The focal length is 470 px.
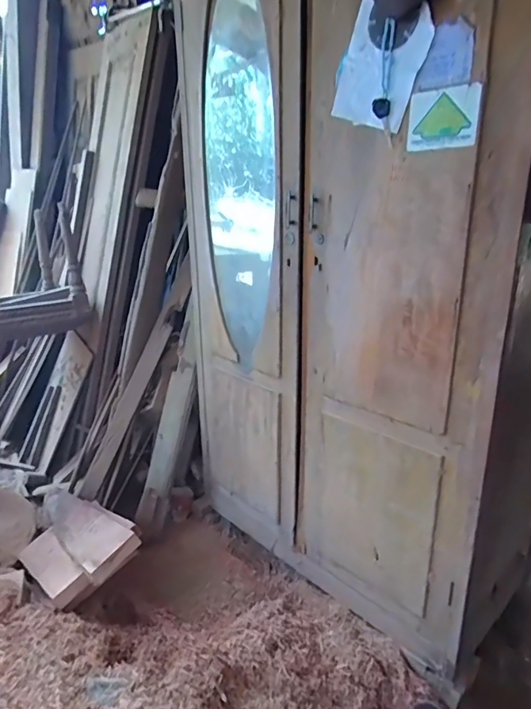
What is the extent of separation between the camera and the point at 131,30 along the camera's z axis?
6.974 ft

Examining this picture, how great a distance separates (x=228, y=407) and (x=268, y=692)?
761 millimetres

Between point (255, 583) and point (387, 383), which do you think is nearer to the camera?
point (387, 383)

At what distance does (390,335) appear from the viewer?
3.266ft

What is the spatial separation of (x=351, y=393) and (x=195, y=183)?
0.83m

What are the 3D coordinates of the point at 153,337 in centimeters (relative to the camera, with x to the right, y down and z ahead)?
(-42.8, -6.5, 177.3)

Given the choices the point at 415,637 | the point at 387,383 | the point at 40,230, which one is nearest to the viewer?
the point at 387,383

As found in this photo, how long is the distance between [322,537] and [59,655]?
0.69 m

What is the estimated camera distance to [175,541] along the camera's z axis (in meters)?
1.64

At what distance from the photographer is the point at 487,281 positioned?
842mm

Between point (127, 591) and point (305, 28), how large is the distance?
1.60m

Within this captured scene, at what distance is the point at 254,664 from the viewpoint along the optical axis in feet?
3.55

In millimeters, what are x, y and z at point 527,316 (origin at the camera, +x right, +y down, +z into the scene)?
(570, -82, 1011)

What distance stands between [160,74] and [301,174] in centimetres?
110.3

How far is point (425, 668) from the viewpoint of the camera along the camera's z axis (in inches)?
45.11

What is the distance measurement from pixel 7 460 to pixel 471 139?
235.3 centimetres

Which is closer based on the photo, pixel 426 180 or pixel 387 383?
pixel 426 180

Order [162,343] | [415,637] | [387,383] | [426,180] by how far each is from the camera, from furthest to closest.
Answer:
[162,343], [415,637], [387,383], [426,180]

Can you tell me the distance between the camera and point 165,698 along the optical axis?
949mm

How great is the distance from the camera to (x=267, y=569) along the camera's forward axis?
1580 millimetres

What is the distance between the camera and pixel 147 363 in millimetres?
1788

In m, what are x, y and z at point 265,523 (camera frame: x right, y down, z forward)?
(0.001, 0.538, 1.485)

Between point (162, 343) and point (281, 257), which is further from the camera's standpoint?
point (162, 343)
